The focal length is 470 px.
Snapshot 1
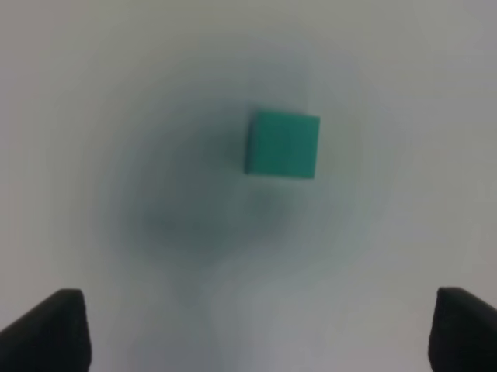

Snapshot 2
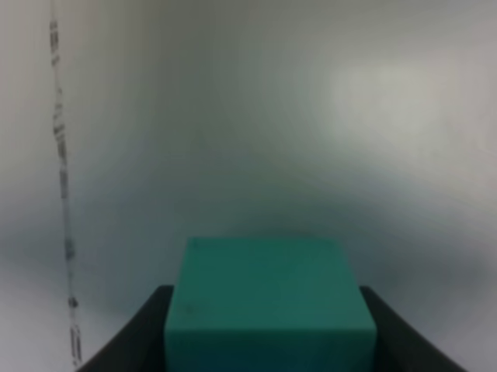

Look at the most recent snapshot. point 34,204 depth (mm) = 156
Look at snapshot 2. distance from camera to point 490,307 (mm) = 149
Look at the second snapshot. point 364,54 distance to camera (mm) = 130
